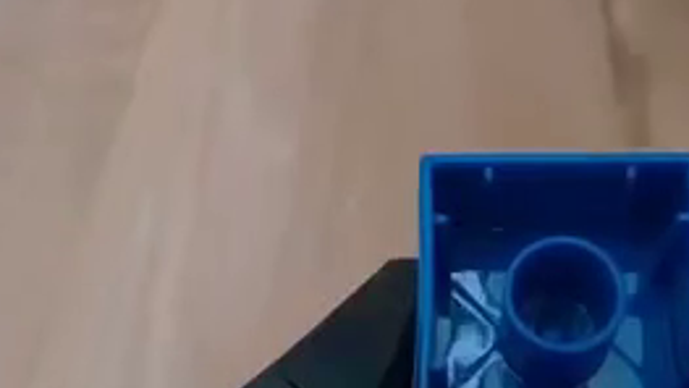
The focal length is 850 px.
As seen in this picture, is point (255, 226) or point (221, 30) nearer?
point (255, 226)

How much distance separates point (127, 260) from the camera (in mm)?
204

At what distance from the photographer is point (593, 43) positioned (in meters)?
0.271

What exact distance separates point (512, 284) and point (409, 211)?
0.132 m

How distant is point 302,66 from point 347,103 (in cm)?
1.8

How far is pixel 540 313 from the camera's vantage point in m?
0.097

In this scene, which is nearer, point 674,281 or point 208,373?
point 674,281

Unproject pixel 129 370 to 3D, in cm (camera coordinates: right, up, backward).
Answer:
(-4.4, -3.7, -18.8)

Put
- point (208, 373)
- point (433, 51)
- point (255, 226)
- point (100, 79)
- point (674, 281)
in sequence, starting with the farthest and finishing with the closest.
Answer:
point (433, 51)
point (100, 79)
point (255, 226)
point (208, 373)
point (674, 281)

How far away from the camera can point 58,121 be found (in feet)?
0.739

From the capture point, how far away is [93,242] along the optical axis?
206mm

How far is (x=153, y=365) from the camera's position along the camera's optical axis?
0.189 metres

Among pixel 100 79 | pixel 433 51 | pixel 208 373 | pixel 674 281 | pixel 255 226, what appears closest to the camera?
pixel 674 281

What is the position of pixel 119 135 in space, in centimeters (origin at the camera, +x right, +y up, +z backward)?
(-5.6, 1.5, -22.5)

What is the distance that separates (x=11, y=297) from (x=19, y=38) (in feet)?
0.264

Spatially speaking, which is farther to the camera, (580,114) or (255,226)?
(580,114)

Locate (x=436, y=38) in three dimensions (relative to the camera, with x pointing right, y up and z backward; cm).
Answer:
(2.9, 4.9, -26.3)

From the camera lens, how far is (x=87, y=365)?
18.8cm

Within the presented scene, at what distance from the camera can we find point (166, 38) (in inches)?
9.76

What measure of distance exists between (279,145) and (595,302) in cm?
14.5

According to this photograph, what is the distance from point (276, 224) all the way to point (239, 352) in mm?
35

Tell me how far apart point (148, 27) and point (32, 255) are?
0.078 meters

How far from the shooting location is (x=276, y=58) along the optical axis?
24.8 centimetres
